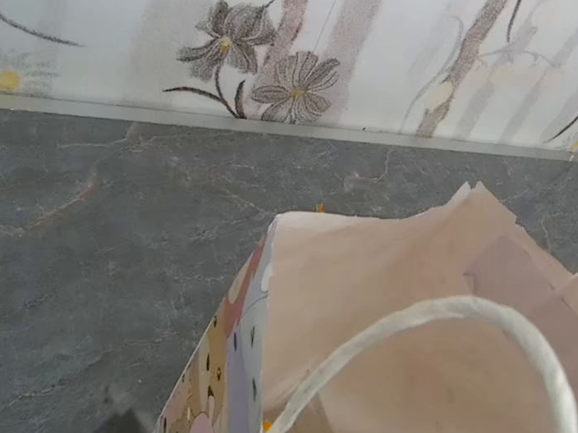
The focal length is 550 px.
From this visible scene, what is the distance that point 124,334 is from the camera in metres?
0.447

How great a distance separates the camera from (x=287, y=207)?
1.878ft

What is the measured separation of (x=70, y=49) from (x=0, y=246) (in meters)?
0.186

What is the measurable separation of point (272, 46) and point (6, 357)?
351mm

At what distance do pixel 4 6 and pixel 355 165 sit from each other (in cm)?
37.6

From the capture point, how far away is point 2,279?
43.9cm

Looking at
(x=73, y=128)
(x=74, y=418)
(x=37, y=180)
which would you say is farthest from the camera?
(x=73, y=128)

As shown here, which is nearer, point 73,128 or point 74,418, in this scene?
point 74,418

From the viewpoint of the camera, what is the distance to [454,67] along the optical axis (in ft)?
2.216

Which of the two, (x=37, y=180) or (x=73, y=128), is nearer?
(x=37, y=180)

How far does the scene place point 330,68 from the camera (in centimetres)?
62.8

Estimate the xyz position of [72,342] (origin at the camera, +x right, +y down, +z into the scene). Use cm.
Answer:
(-14.7, 7.9, 43.1)

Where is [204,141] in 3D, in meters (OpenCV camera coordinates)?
(-0.082, -0.076, 0.581)

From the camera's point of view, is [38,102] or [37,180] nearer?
[37,180]

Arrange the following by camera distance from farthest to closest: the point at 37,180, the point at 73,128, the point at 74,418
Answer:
the point at 73,128 > the point at 37,180 > the point at 74,418

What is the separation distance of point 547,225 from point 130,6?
0.574 meters

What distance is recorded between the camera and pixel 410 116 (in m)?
0.727

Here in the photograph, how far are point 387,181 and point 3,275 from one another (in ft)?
1.289

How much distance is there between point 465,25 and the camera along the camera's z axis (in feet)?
2.050

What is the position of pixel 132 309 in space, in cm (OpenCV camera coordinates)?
(-11.5, 6.3, 45.9)

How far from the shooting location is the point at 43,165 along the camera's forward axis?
19.72 inches

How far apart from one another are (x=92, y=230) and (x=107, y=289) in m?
0.053

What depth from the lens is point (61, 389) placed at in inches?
16.26
